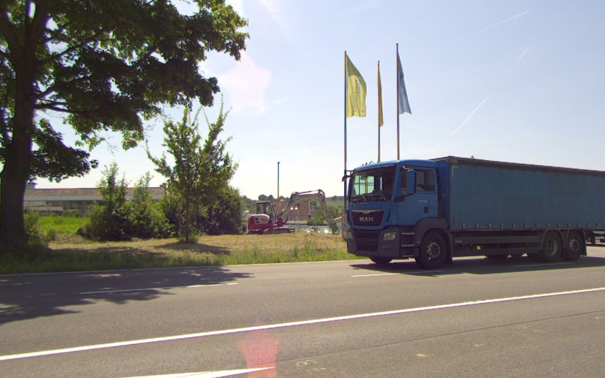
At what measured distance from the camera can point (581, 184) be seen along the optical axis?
56.2ft

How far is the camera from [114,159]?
29118mm

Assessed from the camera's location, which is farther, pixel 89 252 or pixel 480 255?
pixel 480 255

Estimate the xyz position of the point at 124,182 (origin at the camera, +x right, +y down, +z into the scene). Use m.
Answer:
(-12.00, -0.46, 30.10)

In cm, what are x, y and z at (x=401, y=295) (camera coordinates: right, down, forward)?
(167, 174, 789)

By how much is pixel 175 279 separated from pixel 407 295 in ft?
15.4

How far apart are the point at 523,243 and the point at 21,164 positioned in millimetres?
16384

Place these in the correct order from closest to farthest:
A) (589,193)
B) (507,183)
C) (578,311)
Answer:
(578,311) → (507,183) → (589,193)

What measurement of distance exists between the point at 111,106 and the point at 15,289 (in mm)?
7788

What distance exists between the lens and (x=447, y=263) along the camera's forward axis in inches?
534

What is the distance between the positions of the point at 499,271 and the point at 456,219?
2541 millimetres

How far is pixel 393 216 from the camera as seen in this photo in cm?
1319

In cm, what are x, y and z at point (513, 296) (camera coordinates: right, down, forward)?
(350, 173, 787)

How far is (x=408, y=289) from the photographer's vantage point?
27.6ft

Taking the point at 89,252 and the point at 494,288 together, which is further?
the point at 89,252

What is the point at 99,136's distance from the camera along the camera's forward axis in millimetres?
20247

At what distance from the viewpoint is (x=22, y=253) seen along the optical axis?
1347 cm

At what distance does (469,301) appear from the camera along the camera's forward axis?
7.42 metres

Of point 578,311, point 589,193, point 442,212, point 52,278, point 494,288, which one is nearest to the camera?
point 578,311

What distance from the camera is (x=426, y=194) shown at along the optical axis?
13.3 metres

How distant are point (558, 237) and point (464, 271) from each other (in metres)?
7.10

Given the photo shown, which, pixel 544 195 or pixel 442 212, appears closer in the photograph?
pixel 442 212

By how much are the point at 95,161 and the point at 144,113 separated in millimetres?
5706
